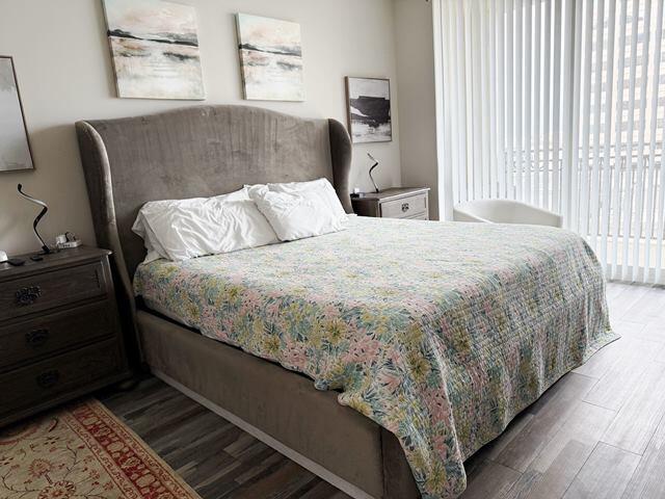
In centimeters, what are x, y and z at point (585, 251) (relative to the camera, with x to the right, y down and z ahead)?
(136, 1, 252)

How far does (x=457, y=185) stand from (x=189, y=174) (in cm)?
262

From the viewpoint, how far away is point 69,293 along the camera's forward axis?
2273mm

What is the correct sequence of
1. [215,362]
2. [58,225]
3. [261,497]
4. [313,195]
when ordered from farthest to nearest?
[313,195] → [58,225] → [215,362] → [261,497]

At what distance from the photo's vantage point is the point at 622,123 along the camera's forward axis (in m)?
3.52

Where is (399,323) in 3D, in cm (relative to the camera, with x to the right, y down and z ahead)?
(21, 23, 146)

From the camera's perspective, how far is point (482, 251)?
7.33ft

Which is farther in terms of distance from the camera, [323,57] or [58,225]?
[323,57]

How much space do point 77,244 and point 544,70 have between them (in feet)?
11.9

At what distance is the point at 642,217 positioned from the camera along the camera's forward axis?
3.59 metres

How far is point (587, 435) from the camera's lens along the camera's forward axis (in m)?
1.90

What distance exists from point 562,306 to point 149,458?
6.33 feet

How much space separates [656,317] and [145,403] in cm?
311

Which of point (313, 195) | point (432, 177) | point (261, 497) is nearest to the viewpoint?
point (261, 497)

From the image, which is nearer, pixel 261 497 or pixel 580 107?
pixel 261 497

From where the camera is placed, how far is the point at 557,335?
7.04ft

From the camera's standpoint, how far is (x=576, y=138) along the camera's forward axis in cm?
375

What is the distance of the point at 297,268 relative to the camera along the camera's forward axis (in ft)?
7.22

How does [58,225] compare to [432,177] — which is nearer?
[58,225]

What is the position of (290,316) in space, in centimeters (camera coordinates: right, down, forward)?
(-15, 25, 173)

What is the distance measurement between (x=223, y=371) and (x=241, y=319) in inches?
11.9

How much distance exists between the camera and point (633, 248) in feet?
12.2

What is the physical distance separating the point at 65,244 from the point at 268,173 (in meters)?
1.43
